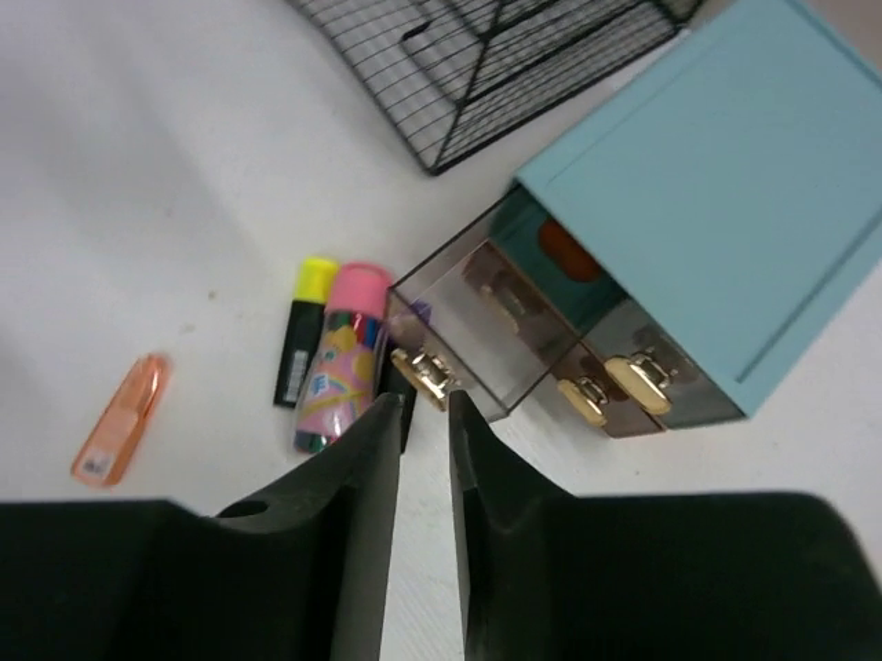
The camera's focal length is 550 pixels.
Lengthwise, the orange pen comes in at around 3.4 in.
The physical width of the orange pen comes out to 1.0 in.
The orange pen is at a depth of 12.8 in.
